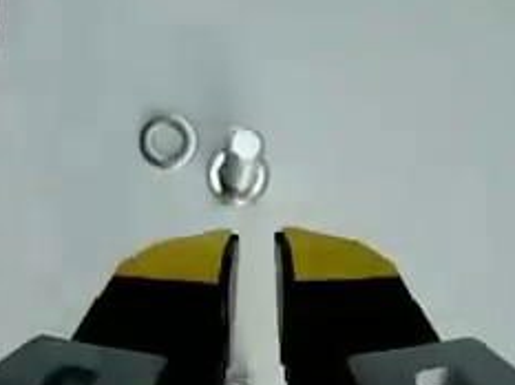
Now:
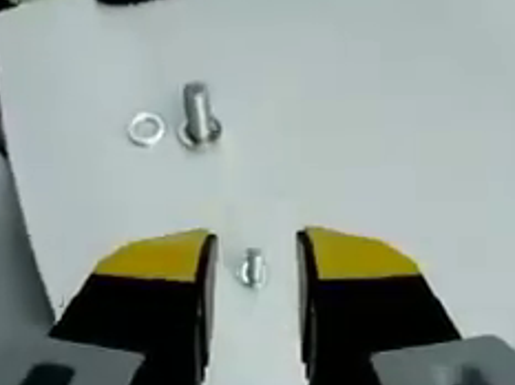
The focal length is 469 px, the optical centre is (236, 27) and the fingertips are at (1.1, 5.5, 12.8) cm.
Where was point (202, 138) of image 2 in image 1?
[238, 191]
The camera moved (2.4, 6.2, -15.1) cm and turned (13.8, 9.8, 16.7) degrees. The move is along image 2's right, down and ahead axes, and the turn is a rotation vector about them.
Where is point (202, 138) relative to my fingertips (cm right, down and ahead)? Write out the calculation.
Match in image 1: (238, 191)
Lens distortion: small
Without the rotation = (238, 191) rotated by (-13.8, -9.8, -16.7) degrees = (225, 336)
Parallax in y = 336 − 138 = 198 px
Pixels from centre = 336 − 27 = 309 px
Depth = (focal length × move down − pixels from centre × move ahead) ÷ parallax = (469 × 6.2 − 309 × (-15.1)) ÷ 198 = (2907.8 − (-4665.9)) ÷ 198 = 7573.7 ÷ 198 = 38.3 cm
Right of the camera ≈ -2.9 cm
Down from the camera ≈ 9.3 cm
Offset = (right, down, depth) − fingertips = (-2.9, 9.3, 38.3) − (1.1, 5.5, 12.8) = (-4.0, 3.8, 25.5) cm
Would the fingertips close on that exact spot? no
